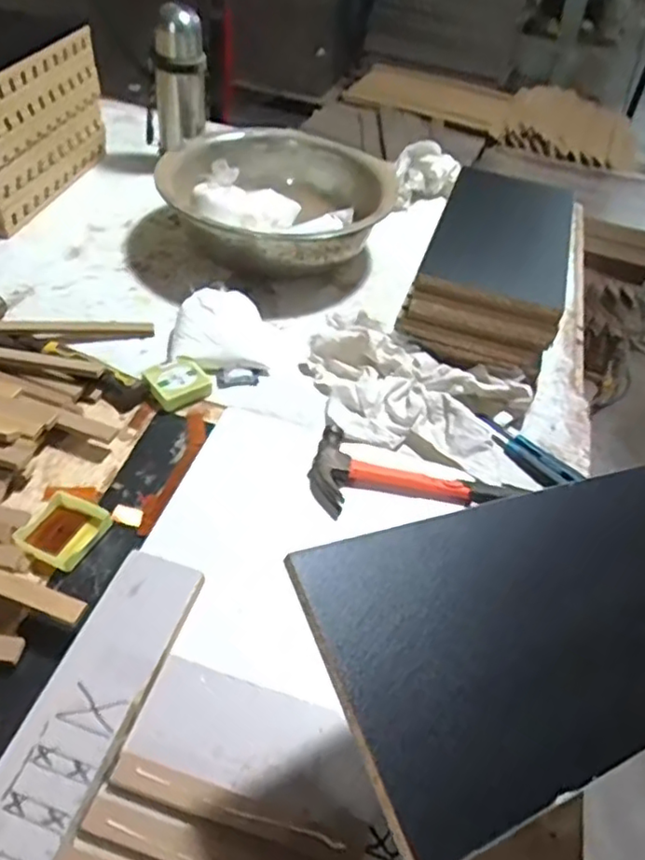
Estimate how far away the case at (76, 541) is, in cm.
63.6
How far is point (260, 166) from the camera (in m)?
0.96
